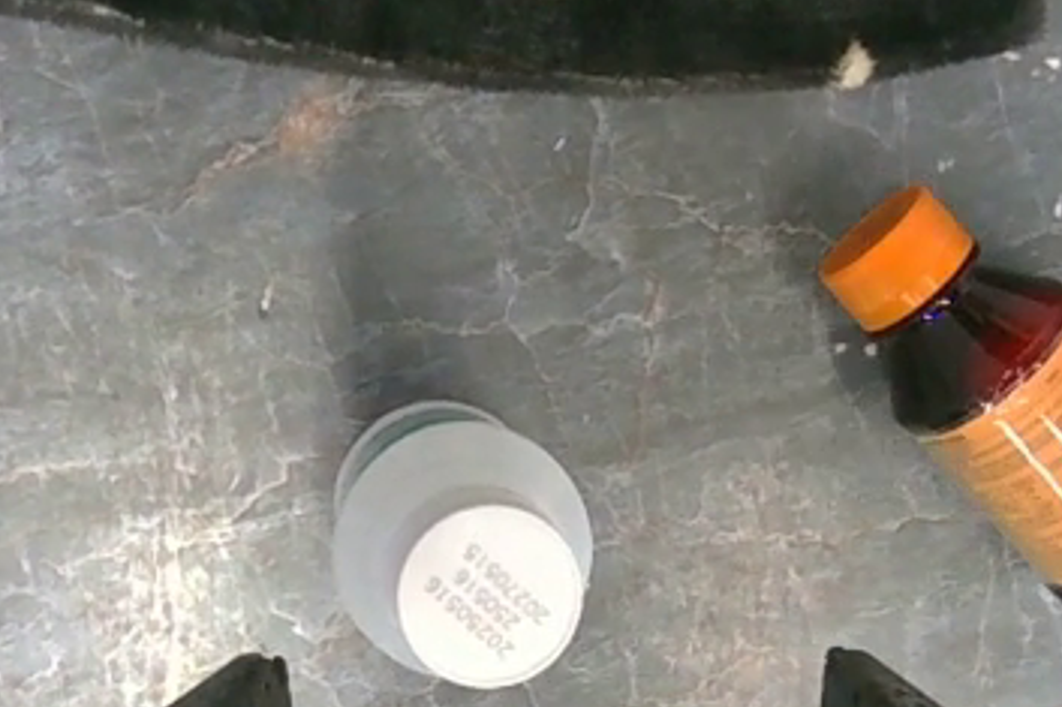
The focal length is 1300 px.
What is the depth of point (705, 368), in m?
0.30
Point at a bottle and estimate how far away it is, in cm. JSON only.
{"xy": [1030, 407], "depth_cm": 26.2}
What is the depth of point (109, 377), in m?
0.28
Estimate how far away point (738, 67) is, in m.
0.28
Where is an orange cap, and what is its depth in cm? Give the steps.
Pixel: (898, 257)
Edges: (843, 306), (948, 212)
Apparent size = √((948 - 843)² + (306 - 212)²) = 141 px
True size ≈ 2.8 cm
Depth = focal length · true size / apparent size = 1300 · 2.8 / 141 = 25.8 cm
